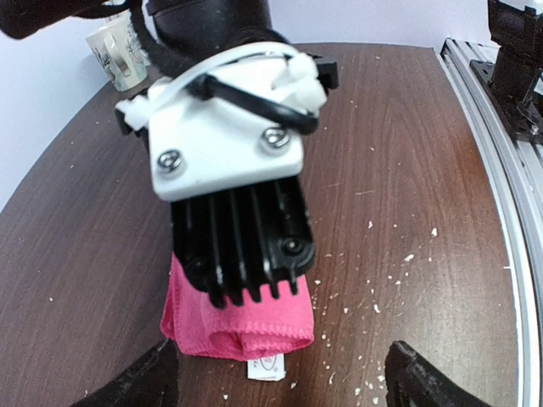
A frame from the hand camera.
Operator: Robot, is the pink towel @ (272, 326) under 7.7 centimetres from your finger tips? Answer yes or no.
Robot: Yes
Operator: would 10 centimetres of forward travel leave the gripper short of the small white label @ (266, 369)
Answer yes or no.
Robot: No
